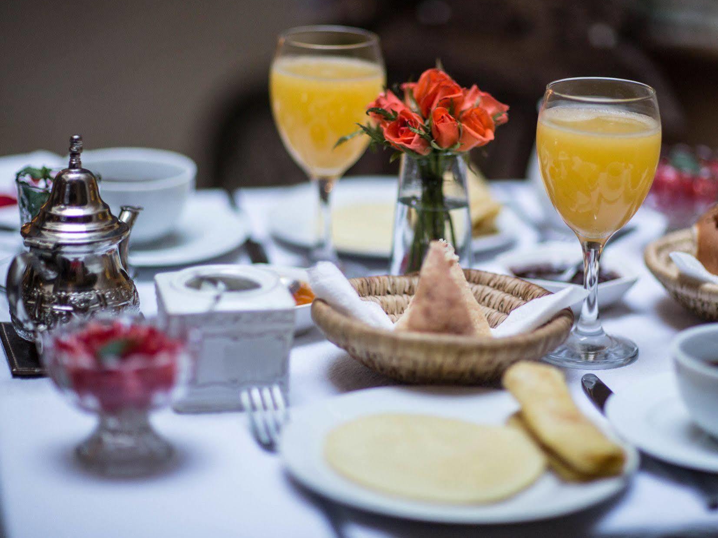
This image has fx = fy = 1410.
Question: State how much farther from the camera the silver teapot seen at (x=72, y=256) is than the round crepe seen at (x=434, y=457).
Answer: 12.4 cm

Question: So how far is the round crepe seen at (x=434, y=457) from the wicker basket seen at (x=441, y=347)?
Answer: 9.6 cm

Question: please estimate depth for the wine glass of orange juice seen at (x=597, y=187)
Answer: 102.3 cm

Question: Where along the depth axis is the wicker basket seen at (x=441, y=347), counting from the camera?
Answer: 89.7 cm

Question: Between the surface at (x=329, y=128) and the surface at (x=513, y=353), which is further from where the shot was taken?
Answer: the surface at (x=329, y=128)

